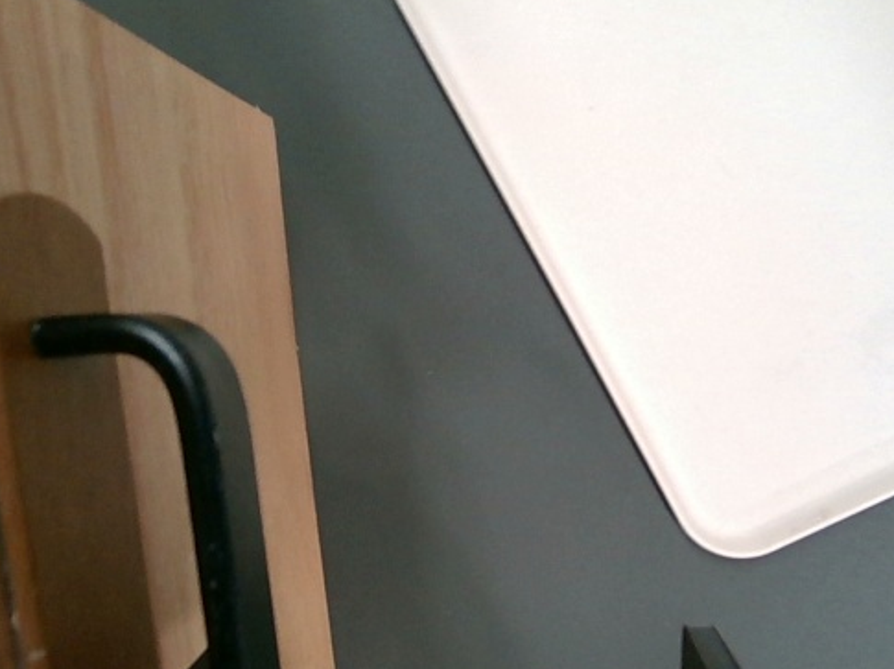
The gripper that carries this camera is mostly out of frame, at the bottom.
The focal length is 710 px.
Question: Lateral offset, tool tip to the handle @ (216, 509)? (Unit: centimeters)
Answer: 3.9 to the left

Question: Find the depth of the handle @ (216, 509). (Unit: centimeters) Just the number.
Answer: 11.7

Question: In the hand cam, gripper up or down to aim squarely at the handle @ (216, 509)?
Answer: up

